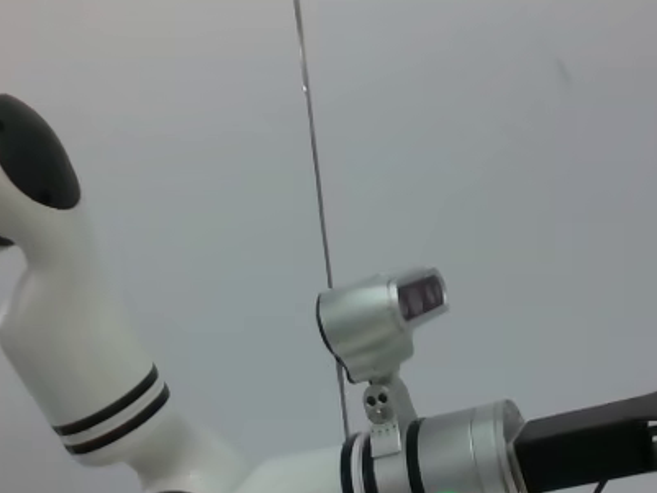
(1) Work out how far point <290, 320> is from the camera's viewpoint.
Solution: 89.3 cm
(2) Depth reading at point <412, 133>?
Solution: 91.5 cm
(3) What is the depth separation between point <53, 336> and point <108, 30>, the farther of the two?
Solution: 34.4 cm
